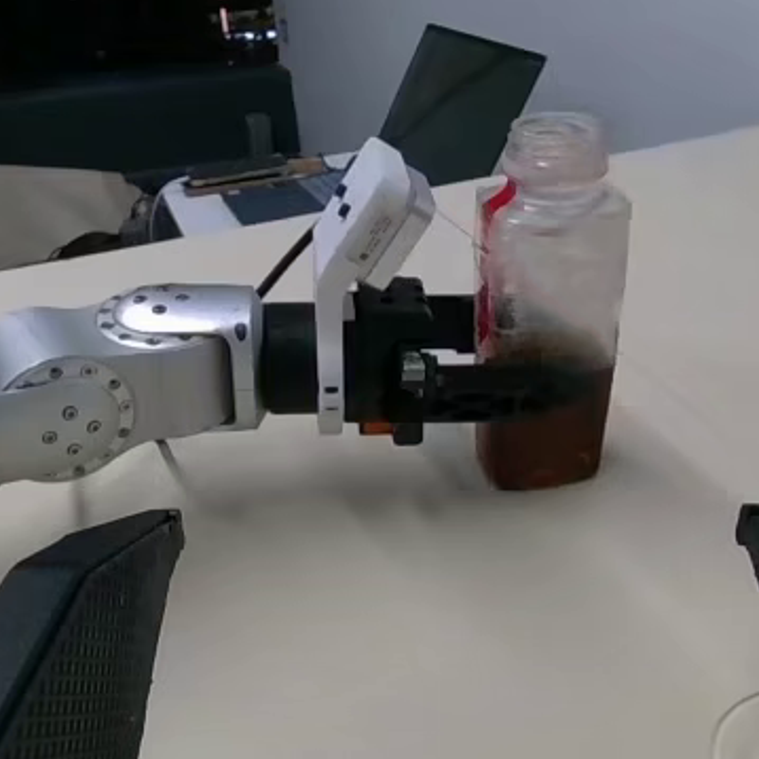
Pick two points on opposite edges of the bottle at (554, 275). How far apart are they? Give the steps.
Real span ≈ 16.4 cm
Endpoints: (549, 486), (558, 114)
Apparent span = sqrt((558 - 549)^2 + (486 - 114)^2) = 372 px
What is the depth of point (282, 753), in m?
0.283
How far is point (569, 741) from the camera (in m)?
0.285
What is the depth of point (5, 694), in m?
0.061
